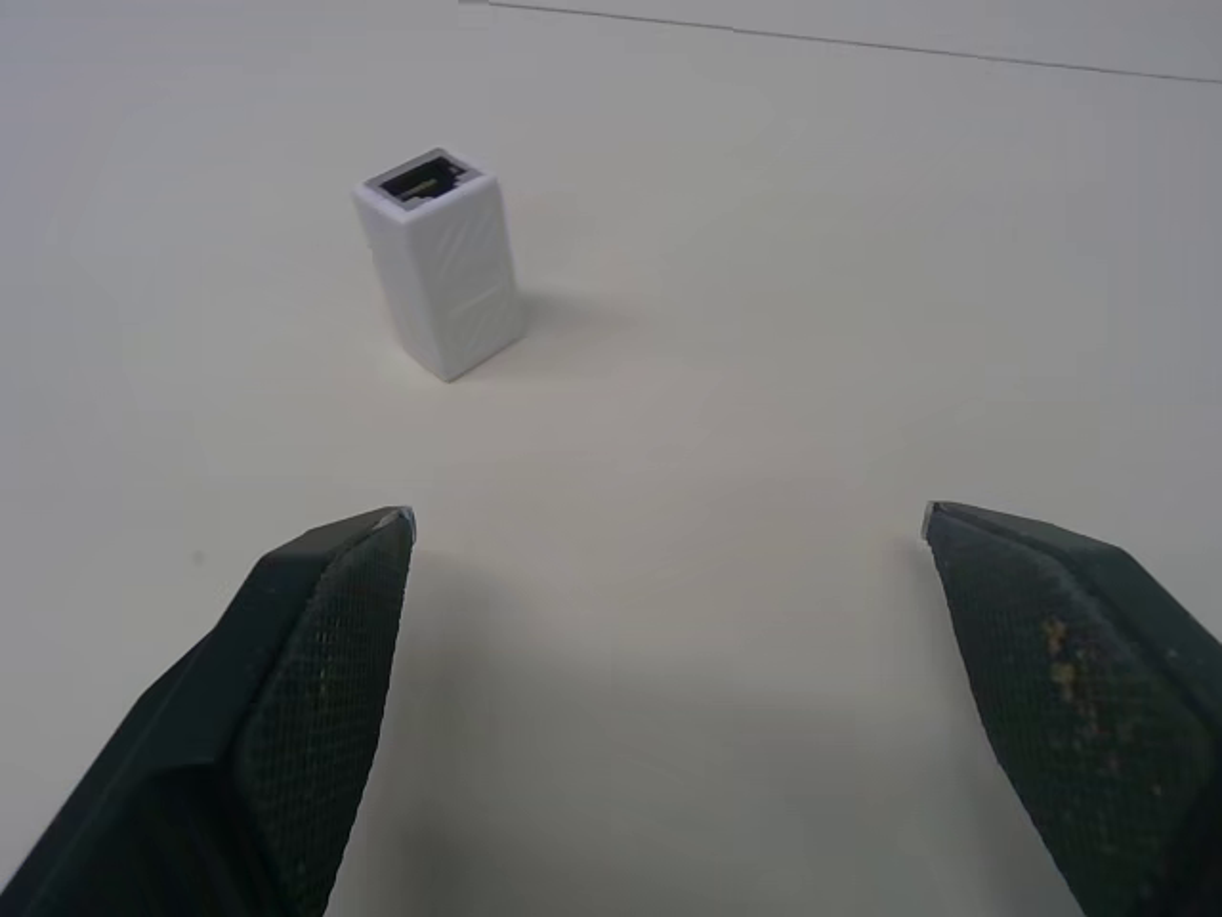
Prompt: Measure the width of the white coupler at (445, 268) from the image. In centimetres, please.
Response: 2.4 centimetres.

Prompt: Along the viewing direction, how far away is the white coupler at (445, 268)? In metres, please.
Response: 0.125 metres.

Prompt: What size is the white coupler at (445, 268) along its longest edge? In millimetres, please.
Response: 37 millimetres.

